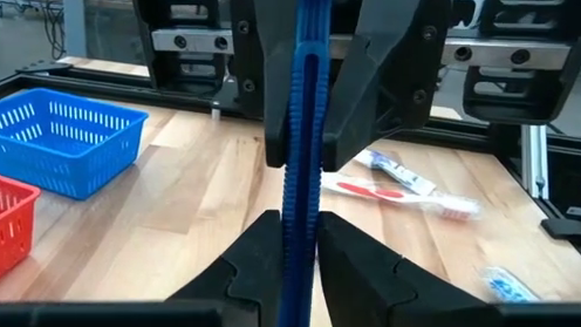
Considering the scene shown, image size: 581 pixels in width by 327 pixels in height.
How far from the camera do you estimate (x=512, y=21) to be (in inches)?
6.23

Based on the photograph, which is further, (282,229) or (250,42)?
(250,42)

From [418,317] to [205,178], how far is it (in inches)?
14.95

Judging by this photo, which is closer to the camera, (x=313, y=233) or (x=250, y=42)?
(x=313, y=233)

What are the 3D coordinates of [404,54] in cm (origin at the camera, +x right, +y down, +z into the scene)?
(4.3, -4.1, 14.6)

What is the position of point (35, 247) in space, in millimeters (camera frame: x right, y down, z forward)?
(-206, 68, 292)

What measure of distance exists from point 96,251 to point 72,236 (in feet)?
0.100

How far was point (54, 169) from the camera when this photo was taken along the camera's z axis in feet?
1.072

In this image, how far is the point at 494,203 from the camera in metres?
0.456

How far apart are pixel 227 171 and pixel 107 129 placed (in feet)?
0.480

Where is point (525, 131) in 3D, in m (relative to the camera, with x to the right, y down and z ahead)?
(0.308, -0.041, 0.515)

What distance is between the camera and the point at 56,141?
0.430 meters

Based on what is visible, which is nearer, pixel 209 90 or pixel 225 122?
pixel 209 90

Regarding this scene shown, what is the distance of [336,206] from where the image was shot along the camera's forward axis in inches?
15.84

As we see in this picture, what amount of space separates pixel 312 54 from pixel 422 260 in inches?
11.67

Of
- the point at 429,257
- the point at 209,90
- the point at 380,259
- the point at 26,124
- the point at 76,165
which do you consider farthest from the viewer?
the point at 26,124

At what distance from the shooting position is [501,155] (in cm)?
56.6

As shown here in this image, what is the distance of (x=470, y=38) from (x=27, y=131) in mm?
455

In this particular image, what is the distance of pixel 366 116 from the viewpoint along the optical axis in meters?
0.117

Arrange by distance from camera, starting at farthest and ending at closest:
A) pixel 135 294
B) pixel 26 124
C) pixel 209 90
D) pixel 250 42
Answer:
pixel 26 124
pixel 135 294
pixel 209 90
pixel 250 42

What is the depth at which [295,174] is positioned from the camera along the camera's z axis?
0.100 meters

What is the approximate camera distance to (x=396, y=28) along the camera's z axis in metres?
0.132

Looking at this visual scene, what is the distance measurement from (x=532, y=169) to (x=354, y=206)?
25.7cm
